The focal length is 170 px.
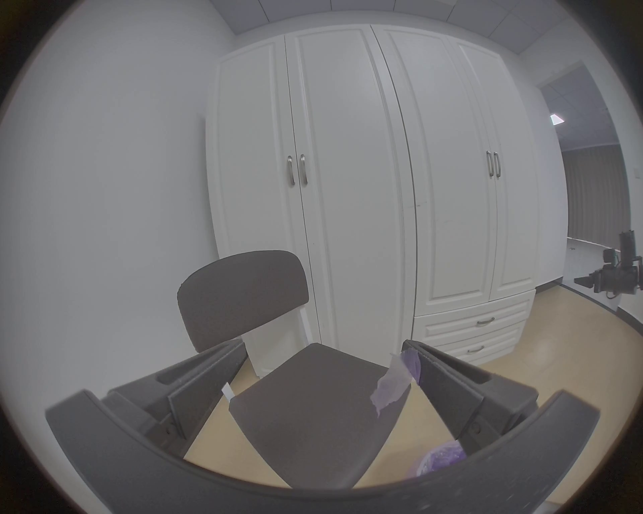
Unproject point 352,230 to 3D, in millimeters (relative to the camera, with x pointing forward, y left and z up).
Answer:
(600, -108, 97)

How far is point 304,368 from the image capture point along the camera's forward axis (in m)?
0.48

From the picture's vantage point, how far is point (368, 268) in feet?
2.05

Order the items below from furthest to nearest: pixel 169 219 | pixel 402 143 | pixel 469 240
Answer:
pixel 169 219 > pixel 469 240 > pixel 402 143

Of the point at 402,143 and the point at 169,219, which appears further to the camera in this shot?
the point at 169,219

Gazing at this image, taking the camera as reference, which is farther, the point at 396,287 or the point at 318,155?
the point at 396,287

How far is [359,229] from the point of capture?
59.7 centimetres

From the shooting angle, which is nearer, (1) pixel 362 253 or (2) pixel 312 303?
(1) pixel 362 253

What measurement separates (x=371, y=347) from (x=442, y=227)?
0.58 m

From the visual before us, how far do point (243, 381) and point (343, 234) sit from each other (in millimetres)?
1030

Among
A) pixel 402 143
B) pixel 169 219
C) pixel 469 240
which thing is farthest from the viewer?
pixel 169 219

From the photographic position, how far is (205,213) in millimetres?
859

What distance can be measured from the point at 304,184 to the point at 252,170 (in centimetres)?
21.3

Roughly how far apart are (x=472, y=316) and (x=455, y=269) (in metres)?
0.27

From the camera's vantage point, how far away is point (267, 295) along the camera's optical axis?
0.47 meters

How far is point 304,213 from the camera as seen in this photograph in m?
0.61

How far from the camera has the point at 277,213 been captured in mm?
615

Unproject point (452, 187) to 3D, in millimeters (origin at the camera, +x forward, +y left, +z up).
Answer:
(523, -483, 261)

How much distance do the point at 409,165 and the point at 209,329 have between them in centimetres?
77.4

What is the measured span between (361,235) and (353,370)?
0.44 metres

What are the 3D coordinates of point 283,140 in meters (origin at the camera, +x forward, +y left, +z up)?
(0.550, 0.139, 0.428)

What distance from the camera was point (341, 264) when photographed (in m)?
0.63

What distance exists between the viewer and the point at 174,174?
62.8 cm
